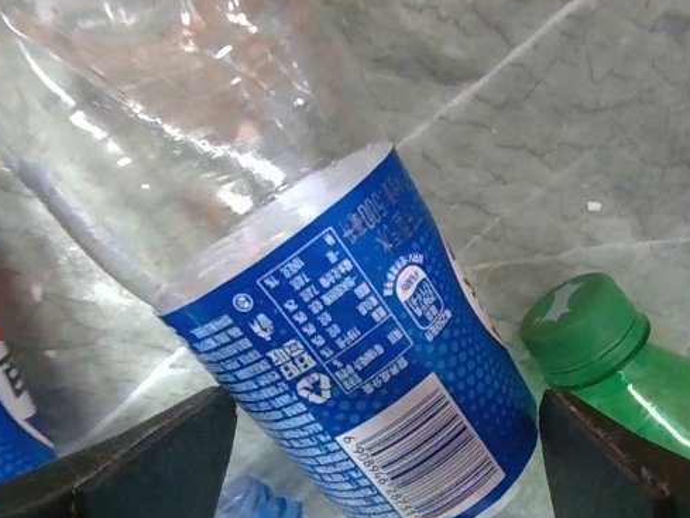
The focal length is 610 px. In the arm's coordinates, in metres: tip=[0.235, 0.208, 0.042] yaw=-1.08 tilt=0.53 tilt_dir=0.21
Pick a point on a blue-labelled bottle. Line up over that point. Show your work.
Blue-labelled bottle: pixel (168, 102)
Going straight down, the gripper lands at: (386, 401)
Error right in the picture ≈ -0.049 m
Error up in the picture ≈ 0.068 m
Picture right, in the arm's axes = (cos(yaw), sin(yaw)) = (cos(-1.08), sin(-1.08)) = (0.471, -0.882)
Picture up, in the arm's axes = (-sin(yaw), cos(yaw)) = (0.882, 0.471)
Move = error right × picture right + error up × picture up = -0.049 × (0.471, -0.882) + 0.068 × (0.882, 0.471) = (0.037, 0.075) m
Target = tip + move = (0.235, 0.208) + (0.037, 0.075) = (0.272, 0.283) m
Length of the move = √(0.037² + 0.075²) = 0.084 m
Lined up already (within 0.02 m)? 0.084 ≥ 0.02, so no
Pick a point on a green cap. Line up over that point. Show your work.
Green cap: pixel (584, 328)
Going straight down, the gripper lands at: (386, 401)
Error right in the picture ≈ 0.053 m
Error up in the picture ≈ 0.012 m
Picture right, in the arm's axes = (cos(yaw), sin(yaw)) = (cos(-1.08), sin(-1.08)) = (0.471, -0.882)
Picture up, in the arm's axes = (-sin(yaw), cos(yaw)) = (0.882, 0.471)
Move = error right × picture right + error up × picture up = 0.053 × (0.471, -0.882) + 0.012 × (0.882, 0.471) = (0.036, -0.041) m
Target = tip + move = (0.235, 0.208) + (0.036, -0.041) = (0.271, 0.167) m
Length of the move = √(0.036² + (-0.041)²) = 0.055 m
Lined up already (within 0.02 m)? 0.055 ≥ 0.02, so no
